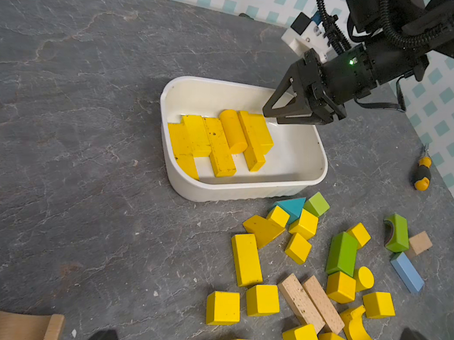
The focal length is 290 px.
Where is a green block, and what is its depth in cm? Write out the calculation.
Position in the image: (342, 246)
Endpoints: (340, 271), (345, 232)
Span in pixels = sqrt((345 - 340)^2 + (271 - 232)^2) = 39 px
Real span ≈ 5.9 cm
Depth = focal length * real span / span in pixels = 290 * 5.9 / 39 = 43.9 cm
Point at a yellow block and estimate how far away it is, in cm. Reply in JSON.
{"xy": [244, 244], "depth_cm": 38.2}
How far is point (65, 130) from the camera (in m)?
0.357
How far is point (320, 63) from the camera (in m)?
0.380
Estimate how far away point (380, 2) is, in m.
0.314
